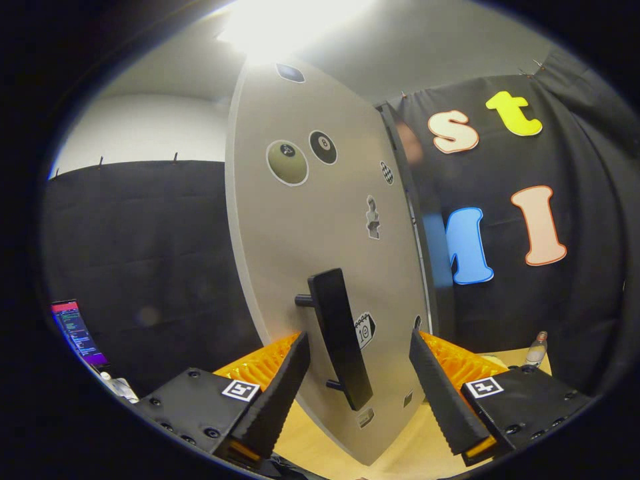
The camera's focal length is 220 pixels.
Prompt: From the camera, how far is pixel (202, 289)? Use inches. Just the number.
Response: 37.2

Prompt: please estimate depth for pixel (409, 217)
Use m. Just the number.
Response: 0.402

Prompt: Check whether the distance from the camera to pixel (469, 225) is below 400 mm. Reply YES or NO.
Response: NO

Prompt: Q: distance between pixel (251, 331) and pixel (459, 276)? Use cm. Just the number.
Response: 105.0

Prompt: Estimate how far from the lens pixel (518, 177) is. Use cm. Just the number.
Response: 49.9

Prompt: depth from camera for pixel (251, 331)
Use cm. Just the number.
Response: 104.9

